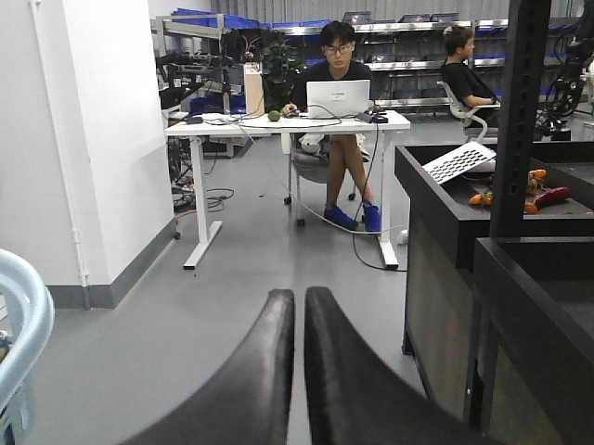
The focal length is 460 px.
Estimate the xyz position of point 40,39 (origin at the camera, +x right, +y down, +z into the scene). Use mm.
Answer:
(-957, -634, 1748)

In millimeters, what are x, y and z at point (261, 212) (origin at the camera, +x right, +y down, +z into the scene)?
(-239, 41, 3296)

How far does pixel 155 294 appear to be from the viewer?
2183 mm

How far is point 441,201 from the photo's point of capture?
1006 mm

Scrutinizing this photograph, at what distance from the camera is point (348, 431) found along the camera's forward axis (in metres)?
0.060

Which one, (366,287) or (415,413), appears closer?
(415,413)

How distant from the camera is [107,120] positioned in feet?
6.703

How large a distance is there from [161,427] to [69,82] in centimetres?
200.6

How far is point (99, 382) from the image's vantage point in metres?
1.587

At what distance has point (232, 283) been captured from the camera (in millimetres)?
2263

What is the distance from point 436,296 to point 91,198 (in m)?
1.440

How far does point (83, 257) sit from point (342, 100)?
1416 millimetres

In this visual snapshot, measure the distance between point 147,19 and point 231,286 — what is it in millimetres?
1515

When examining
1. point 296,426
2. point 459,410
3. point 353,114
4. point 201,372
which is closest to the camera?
point 459,410

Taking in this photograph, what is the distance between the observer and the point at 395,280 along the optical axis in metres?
2.245

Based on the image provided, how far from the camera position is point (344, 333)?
0.092m

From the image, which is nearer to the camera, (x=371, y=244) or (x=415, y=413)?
(x=415, y=413)

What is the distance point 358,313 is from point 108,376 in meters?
0.995

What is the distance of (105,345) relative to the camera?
1.797 m

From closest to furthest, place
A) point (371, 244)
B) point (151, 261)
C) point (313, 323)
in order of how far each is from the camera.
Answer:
point (313, 323), point (151, 261), point (371, 244)

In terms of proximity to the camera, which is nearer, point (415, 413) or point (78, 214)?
point (415, 413)

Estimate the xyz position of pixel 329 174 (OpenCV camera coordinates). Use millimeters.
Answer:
(223, -204, 2878)

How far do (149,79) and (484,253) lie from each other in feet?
7.313
